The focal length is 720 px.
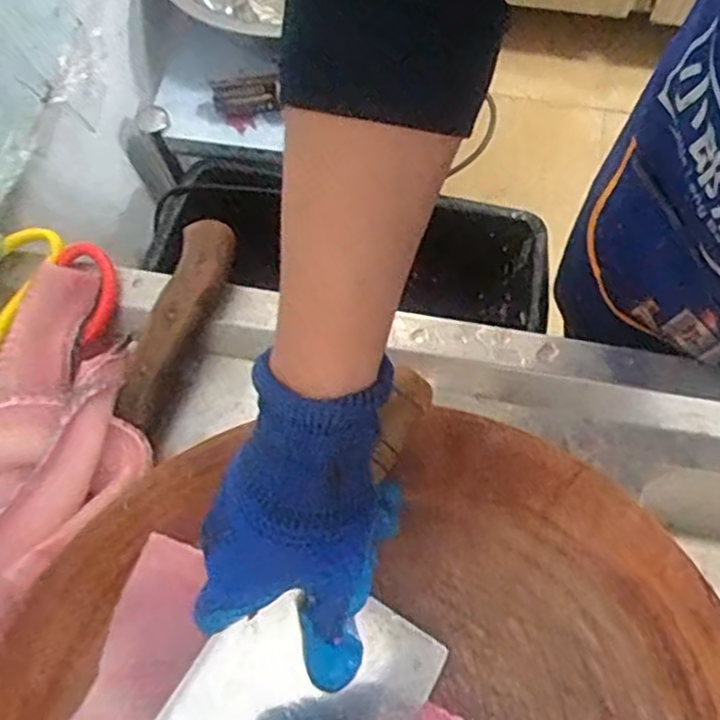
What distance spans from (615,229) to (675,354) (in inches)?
3.90

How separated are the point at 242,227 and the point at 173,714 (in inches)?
23.67

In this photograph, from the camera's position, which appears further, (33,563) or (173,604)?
(33,563)

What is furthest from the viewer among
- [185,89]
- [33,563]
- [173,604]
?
[185,89]

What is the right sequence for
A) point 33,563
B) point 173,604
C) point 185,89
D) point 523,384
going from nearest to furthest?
point 173,604
point 33,563
point 523,384
point 185,89

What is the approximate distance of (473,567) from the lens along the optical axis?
1.320ft

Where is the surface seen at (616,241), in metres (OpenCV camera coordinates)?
(0.184, -0.085, 0.497)

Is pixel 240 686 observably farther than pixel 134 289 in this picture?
No

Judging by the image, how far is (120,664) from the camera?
1.298 ft

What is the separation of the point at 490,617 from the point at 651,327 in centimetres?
23.6

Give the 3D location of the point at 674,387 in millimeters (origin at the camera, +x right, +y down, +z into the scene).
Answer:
(220, 19, 492)

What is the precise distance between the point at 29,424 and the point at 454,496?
0.283 m

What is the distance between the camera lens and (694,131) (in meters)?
0.354

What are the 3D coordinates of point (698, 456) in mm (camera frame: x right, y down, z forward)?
(234, 66, 490)

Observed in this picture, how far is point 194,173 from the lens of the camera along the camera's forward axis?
881 mm

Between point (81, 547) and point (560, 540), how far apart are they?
26.6 centimetres

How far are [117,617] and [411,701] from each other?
15.9cm

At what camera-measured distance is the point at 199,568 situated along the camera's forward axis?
417 millimetres

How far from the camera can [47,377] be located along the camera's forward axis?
1.725ft

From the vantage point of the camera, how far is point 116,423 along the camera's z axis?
0.493 meters

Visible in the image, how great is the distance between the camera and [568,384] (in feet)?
1.644

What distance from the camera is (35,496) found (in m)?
0.473
